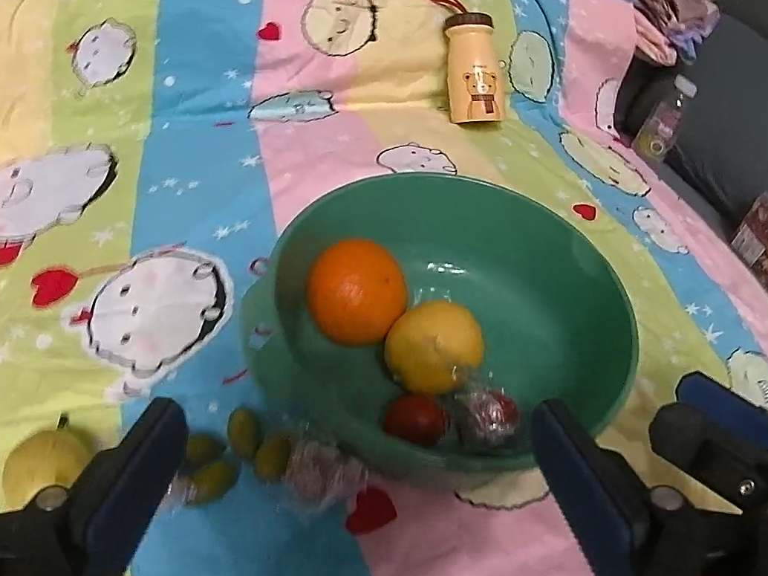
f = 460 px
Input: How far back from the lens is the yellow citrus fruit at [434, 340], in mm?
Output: It's roughly 246 mm from the lens.
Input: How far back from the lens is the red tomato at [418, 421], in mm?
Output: It's roughly 232 mm from the lens.
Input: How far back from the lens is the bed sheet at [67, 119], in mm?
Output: It's roughly 419 mm from the lens.
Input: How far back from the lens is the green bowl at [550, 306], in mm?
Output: It's roughly 304 mm from the lens.
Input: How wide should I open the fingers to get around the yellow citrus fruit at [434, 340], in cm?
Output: About 5.6 cm across.
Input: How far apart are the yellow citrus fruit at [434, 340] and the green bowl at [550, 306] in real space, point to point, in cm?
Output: 11.1 cm or so.
